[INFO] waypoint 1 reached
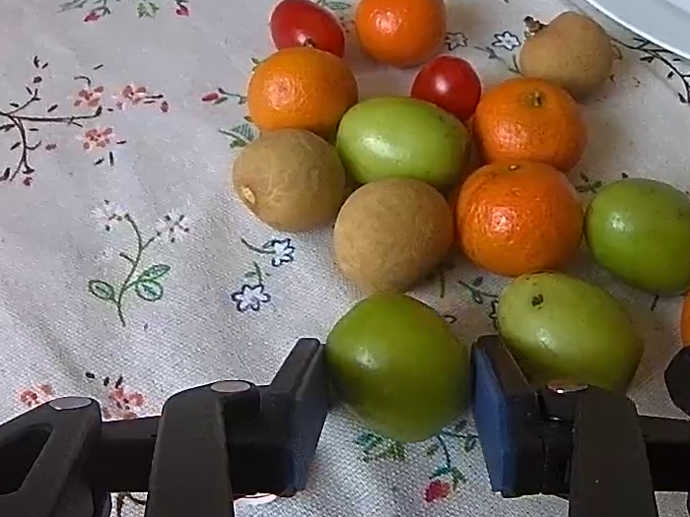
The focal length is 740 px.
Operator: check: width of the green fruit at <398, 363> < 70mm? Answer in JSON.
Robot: {"answer": true}
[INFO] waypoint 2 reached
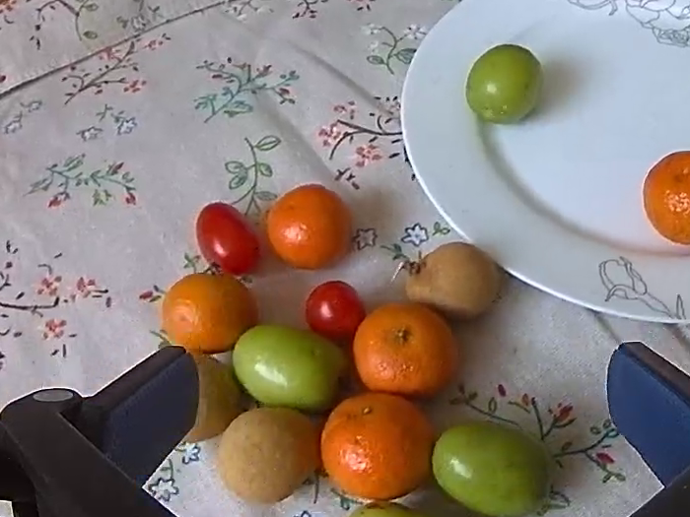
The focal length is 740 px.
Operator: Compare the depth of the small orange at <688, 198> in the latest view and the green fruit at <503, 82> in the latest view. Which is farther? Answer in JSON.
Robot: {"answer": "green fruit"}
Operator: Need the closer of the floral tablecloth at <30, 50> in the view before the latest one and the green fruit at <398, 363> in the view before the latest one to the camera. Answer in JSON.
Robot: {"answer": "green fruit"}
